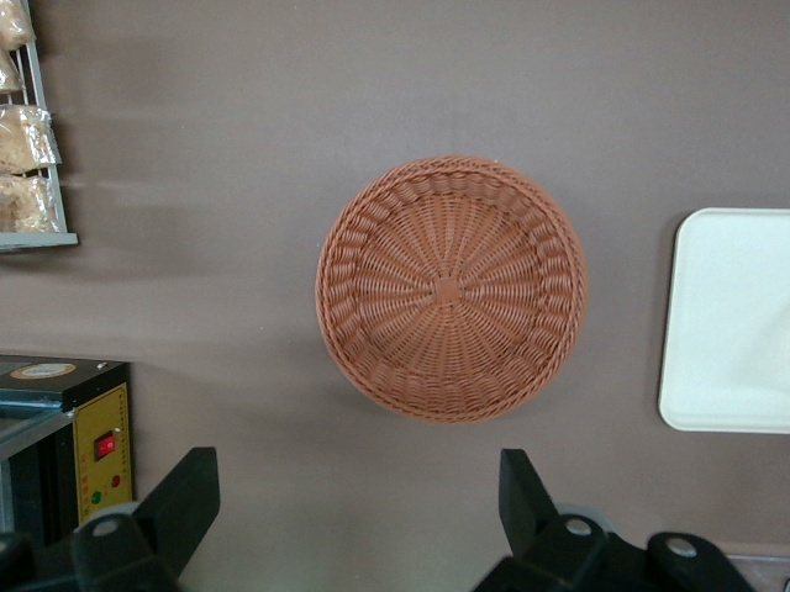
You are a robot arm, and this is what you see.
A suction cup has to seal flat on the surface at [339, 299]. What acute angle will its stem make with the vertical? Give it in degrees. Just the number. 54
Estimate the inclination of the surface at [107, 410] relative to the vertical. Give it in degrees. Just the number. 1
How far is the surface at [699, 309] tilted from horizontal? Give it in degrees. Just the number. 0
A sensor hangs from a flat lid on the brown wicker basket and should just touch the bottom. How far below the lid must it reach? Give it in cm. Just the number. 4.5
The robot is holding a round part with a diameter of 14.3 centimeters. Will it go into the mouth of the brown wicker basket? yep
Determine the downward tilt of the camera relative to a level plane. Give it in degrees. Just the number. 82
